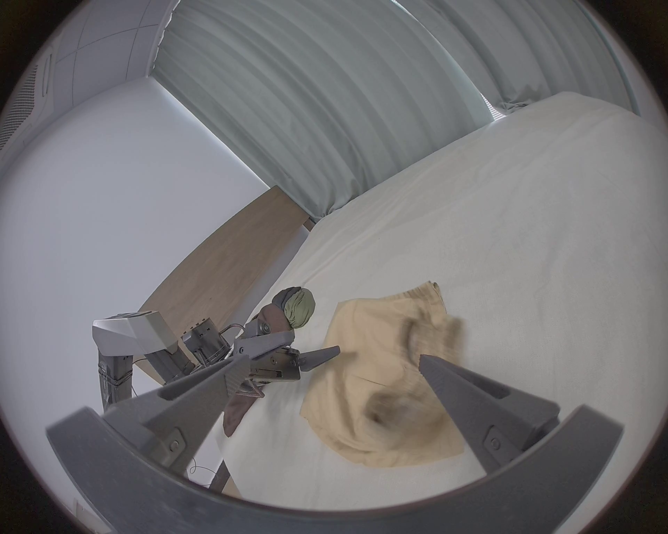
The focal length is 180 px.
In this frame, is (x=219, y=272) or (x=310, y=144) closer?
(x=219, y=272)

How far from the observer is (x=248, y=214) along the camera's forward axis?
1155mm

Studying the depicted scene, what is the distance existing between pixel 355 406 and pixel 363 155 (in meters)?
1.234

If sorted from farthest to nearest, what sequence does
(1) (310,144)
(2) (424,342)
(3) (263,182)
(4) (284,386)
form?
(3) (263,182), (1) (310,144), (4) (284,386), (2) (424,342)

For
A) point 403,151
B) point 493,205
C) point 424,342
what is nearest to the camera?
point 424,342

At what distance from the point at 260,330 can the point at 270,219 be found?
116.1 centimetres

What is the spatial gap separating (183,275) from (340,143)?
121.7 cm

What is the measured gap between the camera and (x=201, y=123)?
3.515 ft

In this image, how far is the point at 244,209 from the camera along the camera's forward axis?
1146 millimetres

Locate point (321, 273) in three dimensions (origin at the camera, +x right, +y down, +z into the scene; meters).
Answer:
(-0.041, 0.022, 0.671)

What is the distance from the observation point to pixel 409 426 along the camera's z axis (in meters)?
0.154

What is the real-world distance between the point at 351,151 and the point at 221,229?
0.976m

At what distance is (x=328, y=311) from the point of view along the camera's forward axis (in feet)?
1.539

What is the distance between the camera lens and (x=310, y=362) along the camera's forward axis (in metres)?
0.245

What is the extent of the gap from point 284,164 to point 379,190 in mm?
770

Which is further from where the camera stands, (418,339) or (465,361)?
(418,339)

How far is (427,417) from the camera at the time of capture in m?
0.149

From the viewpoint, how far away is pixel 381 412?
181 mm

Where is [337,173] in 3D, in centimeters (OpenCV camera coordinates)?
(3.0, -65.6, 116.9)

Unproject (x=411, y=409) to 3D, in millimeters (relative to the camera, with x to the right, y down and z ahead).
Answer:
(92, 166, 168)

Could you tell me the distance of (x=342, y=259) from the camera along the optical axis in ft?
2.087

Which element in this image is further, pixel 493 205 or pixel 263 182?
pixel 263 182

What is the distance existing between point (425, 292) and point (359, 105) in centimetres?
110.4
